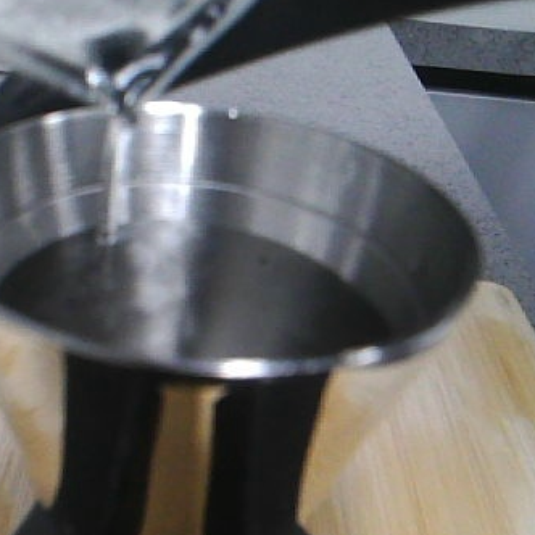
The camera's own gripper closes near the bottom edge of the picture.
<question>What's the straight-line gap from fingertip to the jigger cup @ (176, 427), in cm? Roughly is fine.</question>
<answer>6 centimetres.</answer>
